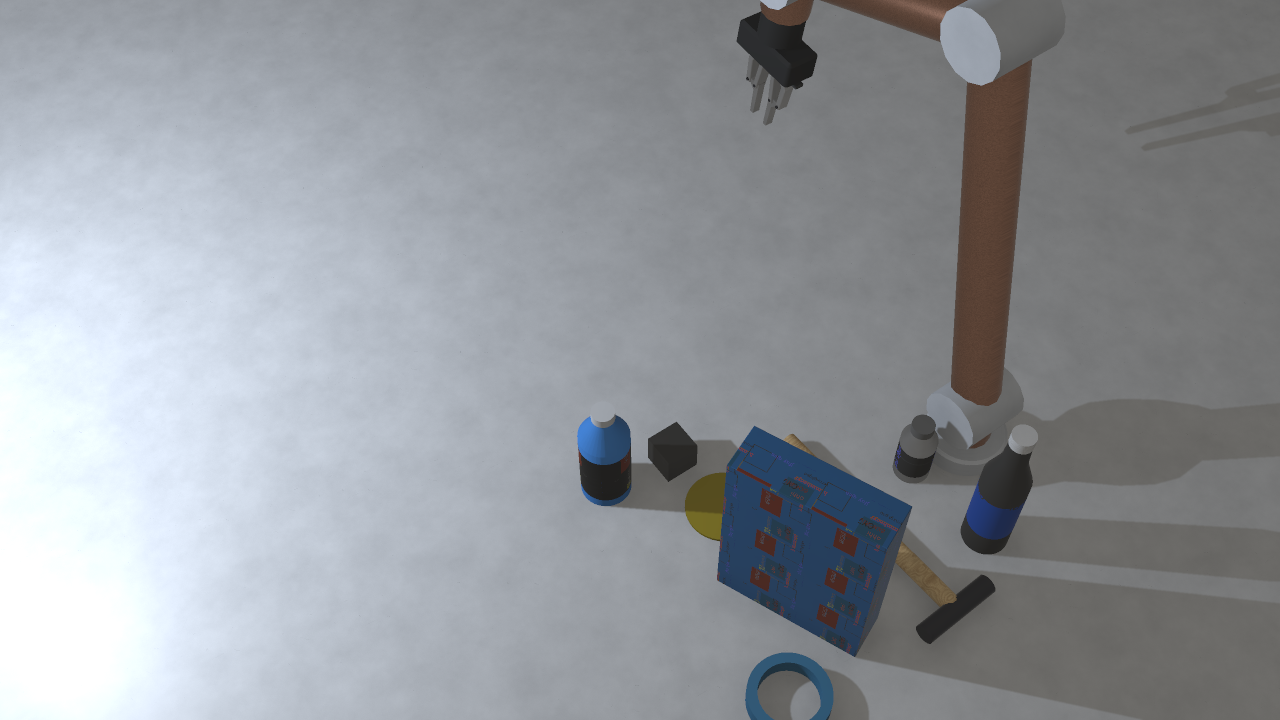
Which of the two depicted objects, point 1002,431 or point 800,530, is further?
point 1002,431

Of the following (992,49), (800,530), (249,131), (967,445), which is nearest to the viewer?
(992,49)

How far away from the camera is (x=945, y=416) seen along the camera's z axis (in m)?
1.720

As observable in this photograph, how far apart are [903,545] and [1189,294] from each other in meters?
0.627

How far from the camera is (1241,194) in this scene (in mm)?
2069

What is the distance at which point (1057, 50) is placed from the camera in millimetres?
2263

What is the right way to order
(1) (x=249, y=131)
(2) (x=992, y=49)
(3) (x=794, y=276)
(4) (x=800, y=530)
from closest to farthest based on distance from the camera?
(2) (x=992, y=49) → (4) (x=800, y=530) → (3) (x=794, y=276) → (1) (x=249, y=131)

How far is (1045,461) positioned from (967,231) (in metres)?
0.429

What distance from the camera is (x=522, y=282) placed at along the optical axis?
6.479ft

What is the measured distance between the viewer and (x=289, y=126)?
2.168 metres

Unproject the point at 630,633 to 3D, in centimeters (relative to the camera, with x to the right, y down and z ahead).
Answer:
(-1.2, 33.4, 164.8)

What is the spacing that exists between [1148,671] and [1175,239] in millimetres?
708

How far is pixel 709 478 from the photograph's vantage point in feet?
5.814

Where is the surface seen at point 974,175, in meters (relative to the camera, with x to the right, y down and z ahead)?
(0.359, -0.198, 1.452)

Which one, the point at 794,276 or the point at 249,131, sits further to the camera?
the point at 249,131

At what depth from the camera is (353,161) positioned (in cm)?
212.1

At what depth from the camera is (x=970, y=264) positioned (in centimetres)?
153.8

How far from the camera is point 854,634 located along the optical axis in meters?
1.585

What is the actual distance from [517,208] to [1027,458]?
88.0 cm

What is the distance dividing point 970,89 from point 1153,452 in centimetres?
66.6

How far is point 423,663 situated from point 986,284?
2.630 ft

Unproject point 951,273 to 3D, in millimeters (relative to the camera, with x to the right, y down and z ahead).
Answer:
(456, -127, 1980)

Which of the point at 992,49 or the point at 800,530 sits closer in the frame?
the point at 992,49
